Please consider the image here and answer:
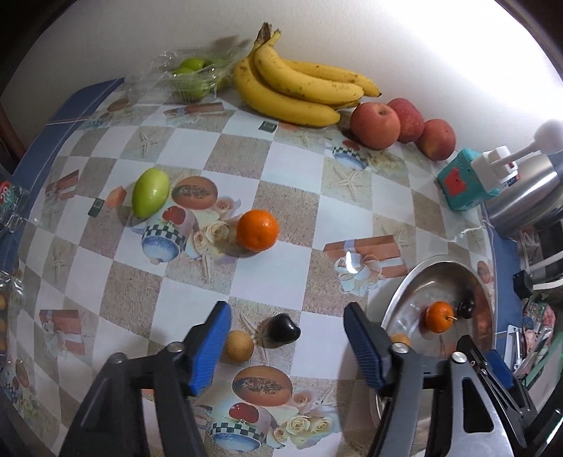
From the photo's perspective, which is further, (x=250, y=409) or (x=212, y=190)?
(x=212, y=190)

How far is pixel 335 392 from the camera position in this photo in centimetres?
16.9

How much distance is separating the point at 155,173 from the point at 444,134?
0.43 metres

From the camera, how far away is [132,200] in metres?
0.17

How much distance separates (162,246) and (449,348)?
363 mm

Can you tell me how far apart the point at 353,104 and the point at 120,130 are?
355 mm

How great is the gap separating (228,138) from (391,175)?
0.731 feet

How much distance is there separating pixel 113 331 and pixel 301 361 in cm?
18.6

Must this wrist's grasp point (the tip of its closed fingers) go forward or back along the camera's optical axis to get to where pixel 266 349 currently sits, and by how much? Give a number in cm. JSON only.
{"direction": "forward", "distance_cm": 4.5}

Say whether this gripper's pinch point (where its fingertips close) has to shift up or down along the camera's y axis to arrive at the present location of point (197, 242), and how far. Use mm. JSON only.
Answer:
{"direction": "up", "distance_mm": 39}

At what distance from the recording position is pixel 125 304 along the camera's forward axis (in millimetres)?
163

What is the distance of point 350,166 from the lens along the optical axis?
0.832 feet

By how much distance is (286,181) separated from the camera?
0.23m

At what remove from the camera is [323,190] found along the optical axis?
0.23 m

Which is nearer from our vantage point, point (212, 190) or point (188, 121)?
point (212, 190)

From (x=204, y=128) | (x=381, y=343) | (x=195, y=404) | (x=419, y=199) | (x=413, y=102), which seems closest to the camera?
(x=381, y=343)

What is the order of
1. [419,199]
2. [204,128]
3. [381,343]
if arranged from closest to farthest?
1. [381,343]
2. [204,128]
3. [419,199]

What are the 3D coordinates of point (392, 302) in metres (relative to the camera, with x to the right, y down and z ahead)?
(0.097, 0.050, 0.173)

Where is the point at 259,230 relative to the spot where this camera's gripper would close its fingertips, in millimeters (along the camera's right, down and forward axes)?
(-21, -48, 45)

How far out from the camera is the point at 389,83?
10.63 inches

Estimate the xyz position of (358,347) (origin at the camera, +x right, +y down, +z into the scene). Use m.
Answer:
(0.034, 0.047, 0.090)

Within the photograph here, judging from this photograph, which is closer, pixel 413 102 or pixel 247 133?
pixel 247 133

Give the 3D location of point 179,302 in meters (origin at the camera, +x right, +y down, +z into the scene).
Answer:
(-0.096, 0.050, 0.175)

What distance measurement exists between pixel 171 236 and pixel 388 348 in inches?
7.94

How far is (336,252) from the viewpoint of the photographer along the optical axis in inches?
8.41

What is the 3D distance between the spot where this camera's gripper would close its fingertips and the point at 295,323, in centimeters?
6.6

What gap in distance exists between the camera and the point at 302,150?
0.811 ft
